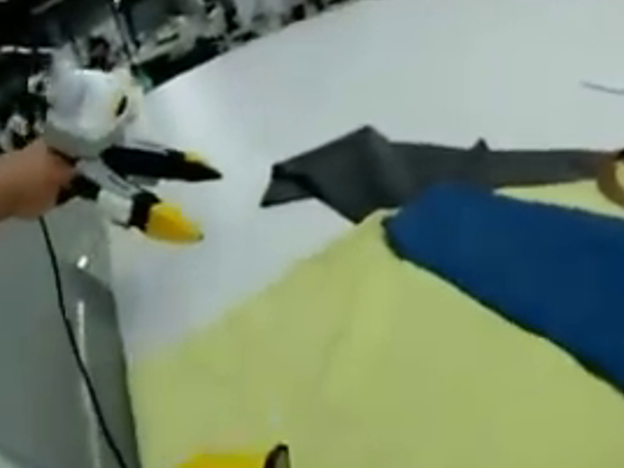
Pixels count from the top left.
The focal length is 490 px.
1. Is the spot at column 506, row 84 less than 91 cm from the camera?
Yes.
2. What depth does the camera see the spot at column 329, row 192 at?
~48 cm.
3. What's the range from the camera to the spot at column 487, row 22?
~92 cm.
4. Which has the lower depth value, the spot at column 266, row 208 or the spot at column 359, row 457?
The spot at column 359, row 457.
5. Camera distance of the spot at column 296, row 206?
~49 cm.
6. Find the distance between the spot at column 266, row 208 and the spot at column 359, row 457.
~32 cm.
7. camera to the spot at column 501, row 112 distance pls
~51 cm.
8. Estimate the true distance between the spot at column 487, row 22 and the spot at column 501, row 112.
~53 cm.
